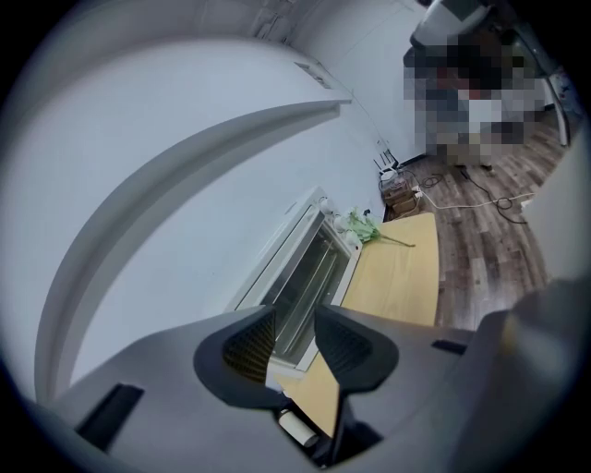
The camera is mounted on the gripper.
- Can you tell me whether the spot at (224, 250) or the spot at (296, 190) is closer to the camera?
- The spot at (224, 250).
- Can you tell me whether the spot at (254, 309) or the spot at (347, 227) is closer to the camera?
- The spot at (254, 309).
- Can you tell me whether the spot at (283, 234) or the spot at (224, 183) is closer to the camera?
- The spot at (283, 234).
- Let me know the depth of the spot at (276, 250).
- 27.4 centimetres.
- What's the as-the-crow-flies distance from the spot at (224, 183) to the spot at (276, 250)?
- 56.2 centimetres.
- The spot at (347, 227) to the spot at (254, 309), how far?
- 38.7 centimetres.
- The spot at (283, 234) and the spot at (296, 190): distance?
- 65.1 centimetres.
